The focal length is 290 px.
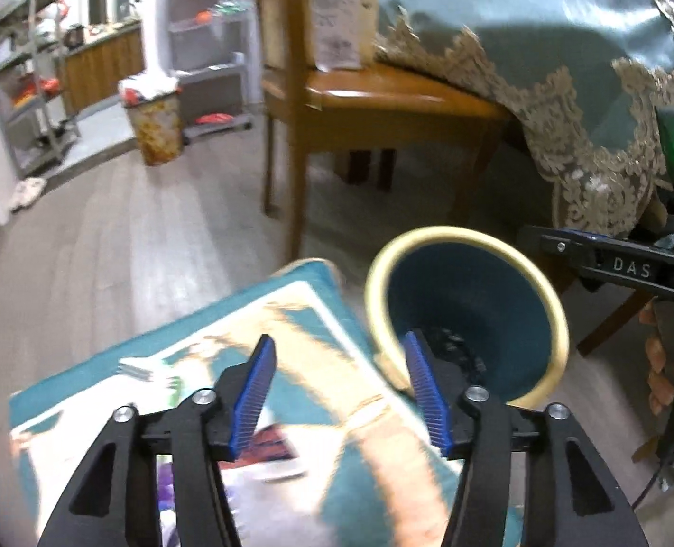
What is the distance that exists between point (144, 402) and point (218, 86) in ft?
4.473

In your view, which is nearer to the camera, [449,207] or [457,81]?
[457,81]

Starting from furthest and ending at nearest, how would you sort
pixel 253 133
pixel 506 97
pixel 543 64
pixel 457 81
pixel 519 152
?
pixel 519 152 > pixel 253 133 > pixel 457 81 > pixel 506 97 > pixel 543 64

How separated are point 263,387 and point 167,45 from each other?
1.452m

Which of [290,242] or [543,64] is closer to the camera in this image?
[543,64]

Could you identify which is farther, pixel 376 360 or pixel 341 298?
pixel 341 298

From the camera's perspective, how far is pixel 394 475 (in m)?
0.210

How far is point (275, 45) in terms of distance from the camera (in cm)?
37.1

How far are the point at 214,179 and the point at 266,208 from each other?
0.296m

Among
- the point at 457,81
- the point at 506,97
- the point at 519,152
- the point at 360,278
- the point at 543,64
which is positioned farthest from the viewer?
the point at 519,152

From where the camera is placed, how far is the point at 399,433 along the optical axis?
0.236 m

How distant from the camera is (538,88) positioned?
29.1cm

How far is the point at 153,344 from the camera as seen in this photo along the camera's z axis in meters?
0.272

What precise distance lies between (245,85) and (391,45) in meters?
0.973

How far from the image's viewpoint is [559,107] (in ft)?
0.924

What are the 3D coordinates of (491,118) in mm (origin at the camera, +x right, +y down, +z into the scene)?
(242, -243, 364)

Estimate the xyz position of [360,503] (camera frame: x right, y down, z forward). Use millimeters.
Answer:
(19, 198, 193)

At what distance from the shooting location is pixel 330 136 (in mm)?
359

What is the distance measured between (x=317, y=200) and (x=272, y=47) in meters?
0.500

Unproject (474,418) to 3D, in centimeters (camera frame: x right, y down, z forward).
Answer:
(3.9, 4.2, 6.9)

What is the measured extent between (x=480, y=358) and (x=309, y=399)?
1.087 feet

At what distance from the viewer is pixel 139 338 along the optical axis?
27.3cm

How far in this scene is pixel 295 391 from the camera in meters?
0.261
